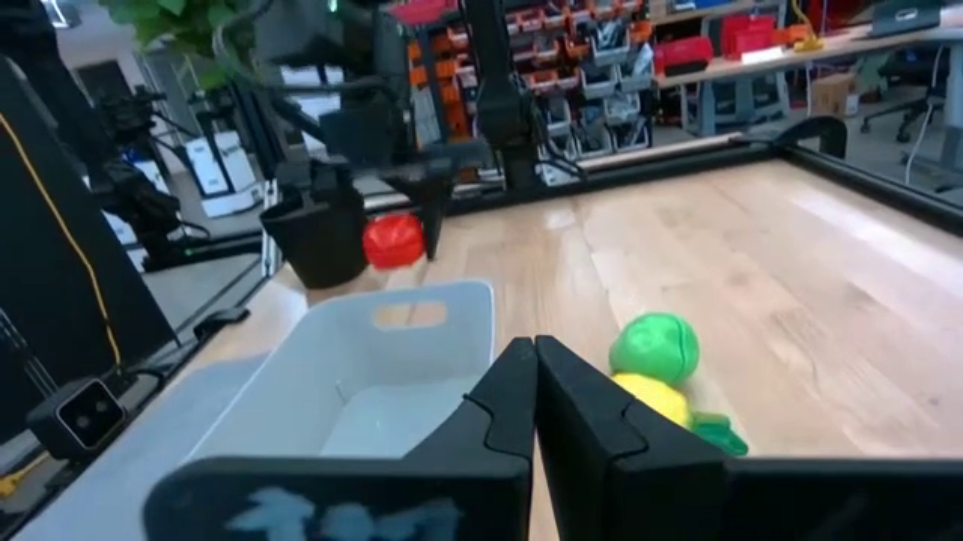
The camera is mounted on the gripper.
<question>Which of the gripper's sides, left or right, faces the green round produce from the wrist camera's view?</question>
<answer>Right</answer>
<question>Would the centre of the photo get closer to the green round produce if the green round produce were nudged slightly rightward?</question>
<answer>No</answer>
